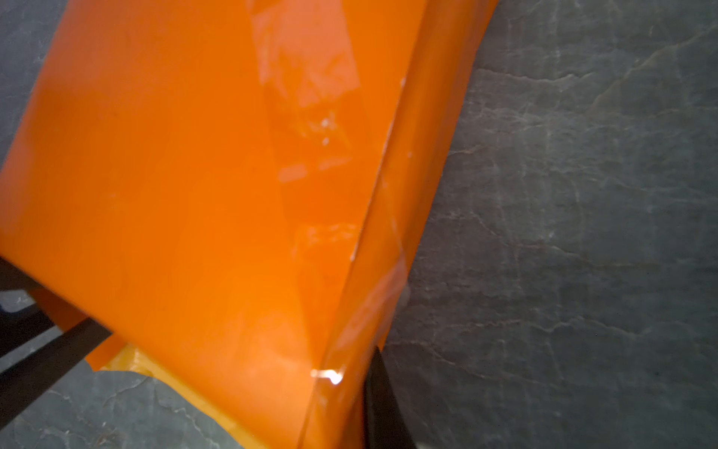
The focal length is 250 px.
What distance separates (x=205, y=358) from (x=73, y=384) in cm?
19.5

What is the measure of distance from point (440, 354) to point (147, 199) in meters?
0.116

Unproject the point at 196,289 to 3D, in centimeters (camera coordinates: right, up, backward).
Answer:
(-4.2, -1.7, -6.3)

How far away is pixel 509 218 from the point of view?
0.109 metres

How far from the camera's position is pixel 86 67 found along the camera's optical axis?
0.263ft

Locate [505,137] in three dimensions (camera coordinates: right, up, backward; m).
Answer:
(0.064, 0.033, -0.115)

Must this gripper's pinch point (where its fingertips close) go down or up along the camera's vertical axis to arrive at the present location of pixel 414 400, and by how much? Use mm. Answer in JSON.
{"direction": "down", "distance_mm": 23}

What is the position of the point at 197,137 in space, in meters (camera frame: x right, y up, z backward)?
(-0.043, 0.019, -0.065)

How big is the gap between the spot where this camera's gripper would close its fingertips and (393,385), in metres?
0.029

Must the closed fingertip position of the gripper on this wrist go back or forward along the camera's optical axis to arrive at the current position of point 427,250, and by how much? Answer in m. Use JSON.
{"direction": "forward", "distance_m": 0.021}

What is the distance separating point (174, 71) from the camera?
0.224 feet

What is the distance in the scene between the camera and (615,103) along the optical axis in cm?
10.5

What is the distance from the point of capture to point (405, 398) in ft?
0.355

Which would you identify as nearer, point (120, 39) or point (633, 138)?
point (120, 39)

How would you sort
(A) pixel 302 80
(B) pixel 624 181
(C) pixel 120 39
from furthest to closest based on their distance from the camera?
(B) pixel 624 181 → (C) pixel 120 39 → (A) pixel 302 80

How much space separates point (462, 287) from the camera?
0.358ft

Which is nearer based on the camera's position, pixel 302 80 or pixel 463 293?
pixel 302 80

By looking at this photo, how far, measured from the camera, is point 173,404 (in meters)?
0.141

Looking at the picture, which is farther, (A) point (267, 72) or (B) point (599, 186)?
(B) point (599, 186)

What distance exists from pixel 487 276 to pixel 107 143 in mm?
140

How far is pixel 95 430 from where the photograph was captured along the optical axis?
15.4 centimetres

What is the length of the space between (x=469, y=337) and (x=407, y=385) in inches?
1.31

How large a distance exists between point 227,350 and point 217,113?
0.055 meters

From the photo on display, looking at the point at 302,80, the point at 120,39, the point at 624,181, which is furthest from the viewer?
the point at 624,181

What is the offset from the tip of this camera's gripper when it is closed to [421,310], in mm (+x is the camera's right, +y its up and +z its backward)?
(27, 11, -18)

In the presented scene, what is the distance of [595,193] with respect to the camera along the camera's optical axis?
0.333 feet

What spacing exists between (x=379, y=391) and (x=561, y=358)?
7.6 centimetres
